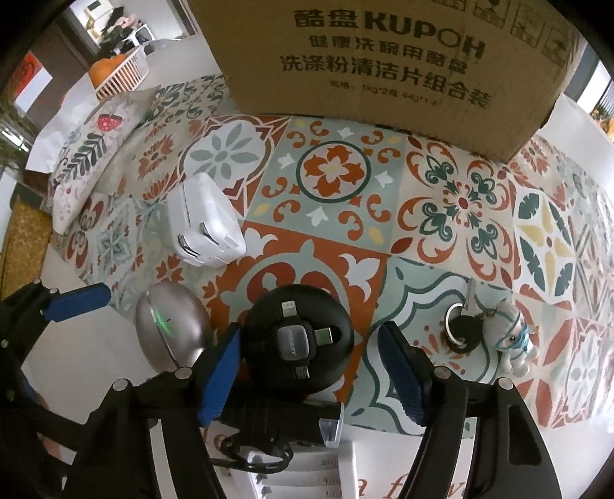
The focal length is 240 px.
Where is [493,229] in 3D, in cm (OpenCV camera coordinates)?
(12.5, -2.4, 12.5)

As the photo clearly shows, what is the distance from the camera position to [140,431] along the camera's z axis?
0.161 feet

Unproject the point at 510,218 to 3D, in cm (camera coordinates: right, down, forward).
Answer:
(14.7, -3.4, 12.5)

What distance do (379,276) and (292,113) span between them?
0.477ft

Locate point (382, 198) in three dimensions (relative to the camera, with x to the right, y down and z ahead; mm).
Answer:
(45, -41, 141)

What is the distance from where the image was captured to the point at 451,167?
0.462ft

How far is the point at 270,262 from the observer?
0.141m

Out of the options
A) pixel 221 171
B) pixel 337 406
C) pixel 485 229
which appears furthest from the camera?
pixel 221 171

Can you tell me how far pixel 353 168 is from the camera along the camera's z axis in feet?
0.490

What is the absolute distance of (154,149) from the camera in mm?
193

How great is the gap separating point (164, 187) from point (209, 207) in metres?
0.111

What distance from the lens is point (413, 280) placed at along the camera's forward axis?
0.126 metres

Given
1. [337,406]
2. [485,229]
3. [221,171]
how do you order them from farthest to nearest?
[221,171], [485,229], [337,406]

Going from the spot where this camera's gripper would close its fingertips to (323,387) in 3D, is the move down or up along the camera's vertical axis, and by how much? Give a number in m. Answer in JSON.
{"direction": "down", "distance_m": 0.022}

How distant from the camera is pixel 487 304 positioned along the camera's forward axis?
0.115 meters

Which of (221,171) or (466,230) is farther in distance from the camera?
(221,171)

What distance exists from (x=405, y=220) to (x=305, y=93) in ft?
0.380

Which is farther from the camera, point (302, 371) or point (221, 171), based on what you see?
point (221, 171)

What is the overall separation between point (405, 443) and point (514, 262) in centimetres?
13.7

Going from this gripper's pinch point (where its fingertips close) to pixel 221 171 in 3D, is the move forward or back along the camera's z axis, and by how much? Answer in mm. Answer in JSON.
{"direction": "forward", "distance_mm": 35}

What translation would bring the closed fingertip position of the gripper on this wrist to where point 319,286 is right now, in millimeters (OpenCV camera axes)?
(4, -24, 4)

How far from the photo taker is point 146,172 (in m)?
0.183

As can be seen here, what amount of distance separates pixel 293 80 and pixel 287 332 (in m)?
0.162

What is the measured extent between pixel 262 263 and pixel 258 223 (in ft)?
0.088

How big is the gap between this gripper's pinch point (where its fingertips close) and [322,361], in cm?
3.1

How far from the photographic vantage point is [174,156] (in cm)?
18.0
